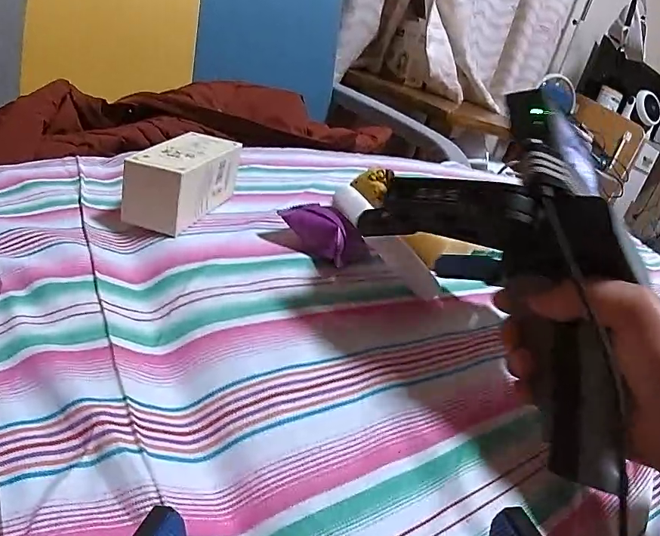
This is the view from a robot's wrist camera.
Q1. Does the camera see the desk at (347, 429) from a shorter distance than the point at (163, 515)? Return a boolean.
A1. False

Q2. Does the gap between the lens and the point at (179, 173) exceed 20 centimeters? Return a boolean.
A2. True

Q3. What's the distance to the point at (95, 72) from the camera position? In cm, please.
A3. Approx. 82.3 centimeters.

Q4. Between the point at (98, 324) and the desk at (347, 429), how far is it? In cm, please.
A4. Approx. 14.4 centimeters.

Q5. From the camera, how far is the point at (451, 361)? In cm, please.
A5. Approx. 27.5 centimeters.

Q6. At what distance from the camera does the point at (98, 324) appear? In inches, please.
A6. Approx. 9.0 inches.

